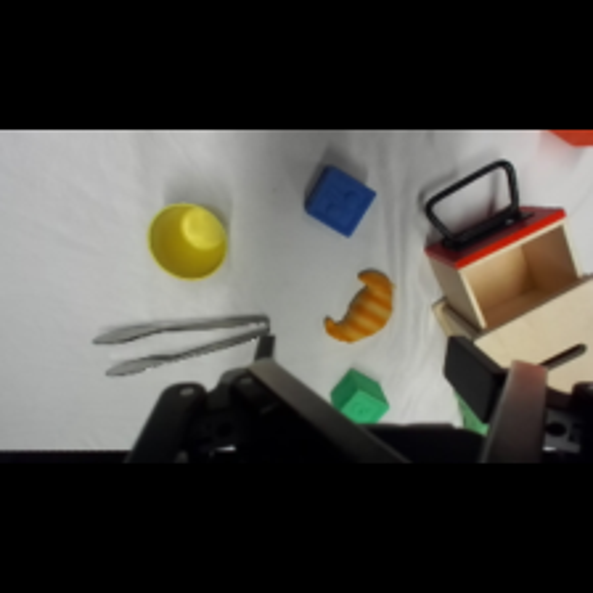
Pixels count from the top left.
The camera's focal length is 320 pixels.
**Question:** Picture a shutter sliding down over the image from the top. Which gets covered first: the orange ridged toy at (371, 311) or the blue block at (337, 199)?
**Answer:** the blue block

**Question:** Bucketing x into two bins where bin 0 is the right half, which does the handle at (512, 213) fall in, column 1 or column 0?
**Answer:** column 0

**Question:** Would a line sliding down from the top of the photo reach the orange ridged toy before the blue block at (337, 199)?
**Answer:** no

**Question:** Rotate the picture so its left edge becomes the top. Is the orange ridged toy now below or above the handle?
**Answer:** above

